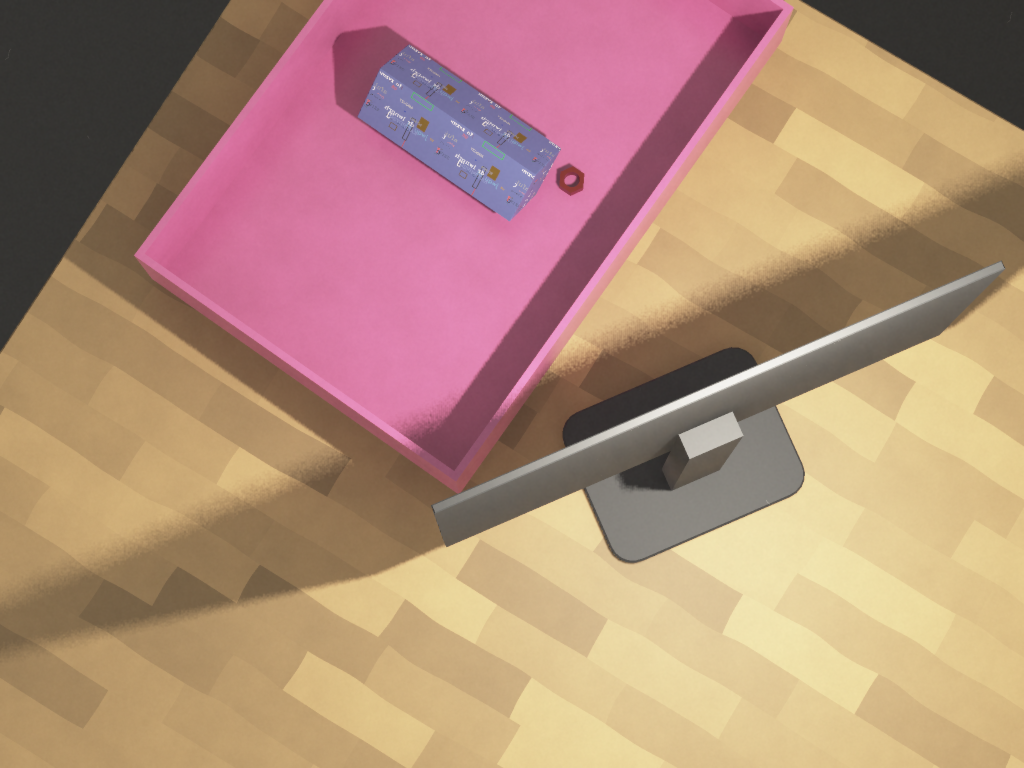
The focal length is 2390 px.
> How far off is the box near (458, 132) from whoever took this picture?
247 centimetres
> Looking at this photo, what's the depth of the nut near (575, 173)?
254 centimetres
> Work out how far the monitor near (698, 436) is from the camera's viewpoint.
223 centimetres
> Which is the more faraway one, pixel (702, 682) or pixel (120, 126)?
Pixel (120, 126)
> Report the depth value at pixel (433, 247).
254 centimetres
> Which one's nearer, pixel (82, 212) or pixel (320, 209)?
Pixel (320, 209)
